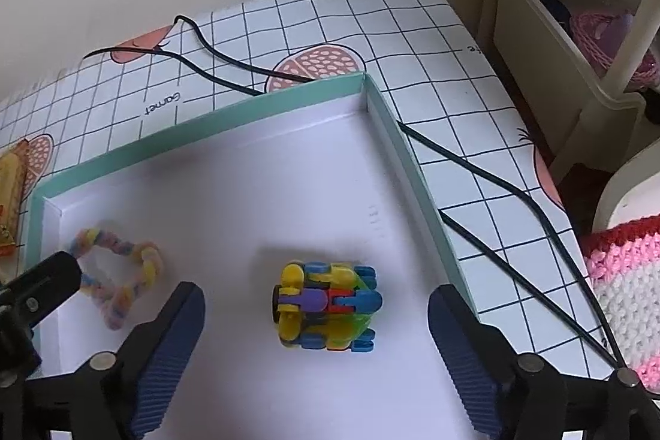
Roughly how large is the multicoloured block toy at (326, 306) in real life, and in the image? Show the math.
True span ≈ 4.1 cm
Endpoints: (272, 303), (379, 309)
Span in the image = √((379 − 272)² + (309 − 303)²) = 107 px
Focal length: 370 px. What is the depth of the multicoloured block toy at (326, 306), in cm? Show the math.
Depth = focal length × true span / span in the image = 370 × 4.1 / 107 = 14.2 cm
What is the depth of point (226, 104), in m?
0.24
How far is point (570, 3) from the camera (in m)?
0.32
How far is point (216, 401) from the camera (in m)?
0.15
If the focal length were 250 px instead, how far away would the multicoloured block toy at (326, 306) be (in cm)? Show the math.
Depth = focal length × true span / span in the image = 250 × 4.1 / 107 = 9.6 cm
